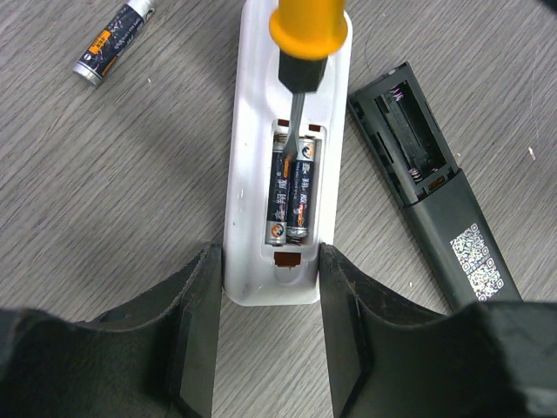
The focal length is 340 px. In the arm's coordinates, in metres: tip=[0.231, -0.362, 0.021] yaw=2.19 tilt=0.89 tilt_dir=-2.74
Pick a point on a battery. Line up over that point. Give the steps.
Battery: pixel (97, 60)
Where the gripper would land: (271, 252)
Offset right in the picture: about -0.069 m
Offset up in the picture: about 0.077 m
Picture right, in the arm's axes = (cos(yaw), sin(yaw)) = (cos(2.19), sin(2.19)) = (-0.580, 0.814)
Picture up, in the arm's axes = (-sin(yaw), cos(yaw)) = (-0.814, -0.580)
Move = offset right * picture right + offset up * picture up = -0.069 * (-0.580, 0.814) + 0.077 * (-0.814, -0.580) = (-0.023, -0.101) m
Goal = tip + move = (0.231, -0.362) + (-0.023, -0.101) = (0.208, -0.463) m
Length of the move = sqrt((-0.023)^2 + (-0.101)^2) = 0.104 m
Lined up before moving (within 0.02 m)? 0.104 >= 0.02, so no
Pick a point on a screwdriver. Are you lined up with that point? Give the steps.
Screwdriver: pixel (308, 30)
Where the gripper would land: (271, 252)
Offset right in the picture: about -0.010 m, ignoring height (the point only appears right of the landing spot because of the viewpoint)
Offset up in the picture: about 0.061 m
Picture right, in the arm's axes = (cos(yaw), sin(yaw)) = (cos(2.19), sin(2.19)) = (-0.580, 0.814)
Picture up, in the arm's axes = (-sin(yaw), cos(yaw)) = (-0.814, -0.580)
Move = offset right * picture right + offset up * picture up = -0.010 * (-0.580, 0.814) + 0.061 * (-0.814, -0.580) = (-0.044, -0.044) m
Goal = tip + move = (0.231, -0.362) + (-0.044, -0.044) = (0.187, -0.406) m
Length of the move = sqrt((-0.044)^2 + (-0.044)^2) = 0.062 m
Lined up (within 0.02 m)? 0.062 >= 0.02, so no
